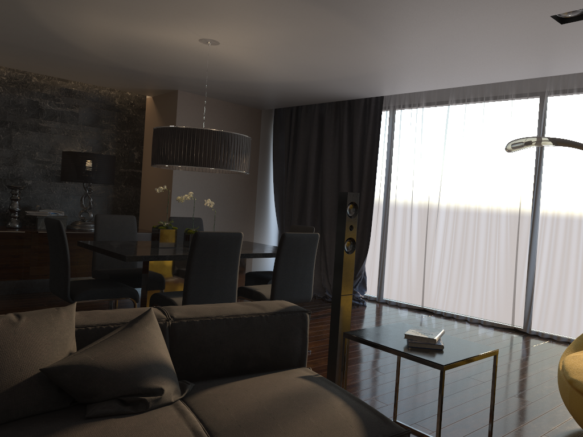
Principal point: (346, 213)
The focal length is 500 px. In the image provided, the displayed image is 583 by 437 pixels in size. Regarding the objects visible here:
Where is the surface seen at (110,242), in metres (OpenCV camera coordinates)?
(-1.94, 0.24, 4.12)

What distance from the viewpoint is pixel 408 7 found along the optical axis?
3.24 metres

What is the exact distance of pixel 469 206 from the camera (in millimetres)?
5563

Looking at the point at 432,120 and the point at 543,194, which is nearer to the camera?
the point at 543,194

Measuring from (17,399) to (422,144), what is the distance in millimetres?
4999

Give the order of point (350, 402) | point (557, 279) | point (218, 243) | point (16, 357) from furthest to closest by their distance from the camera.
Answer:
1. point (557, 279)
2. point (218, 243)
3. point (350, 402)
4. point (16, 357)

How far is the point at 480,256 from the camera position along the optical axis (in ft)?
17.9

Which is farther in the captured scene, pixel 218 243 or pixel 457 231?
pixel 457 231

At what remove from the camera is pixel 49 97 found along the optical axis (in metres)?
6.14

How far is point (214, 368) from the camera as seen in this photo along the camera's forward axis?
220cm

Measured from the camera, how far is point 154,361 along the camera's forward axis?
185 centimetres

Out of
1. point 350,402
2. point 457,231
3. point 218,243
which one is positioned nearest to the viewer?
point 350,402

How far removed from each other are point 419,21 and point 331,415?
8.86 feet

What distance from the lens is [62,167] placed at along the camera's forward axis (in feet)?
19.6

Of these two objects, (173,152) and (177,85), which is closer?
(173,152)

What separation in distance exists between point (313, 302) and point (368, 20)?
355 centimetres

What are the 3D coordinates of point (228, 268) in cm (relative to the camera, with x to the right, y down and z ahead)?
(-81, 38, 343)

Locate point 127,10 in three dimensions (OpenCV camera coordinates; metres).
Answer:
(-1.58, -1.47, 3.63)

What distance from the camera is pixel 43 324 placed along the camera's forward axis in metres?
1.77

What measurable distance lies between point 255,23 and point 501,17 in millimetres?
1745

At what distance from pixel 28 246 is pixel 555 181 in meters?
5.63

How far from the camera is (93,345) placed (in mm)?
1818

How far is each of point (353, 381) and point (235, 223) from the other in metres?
4.10
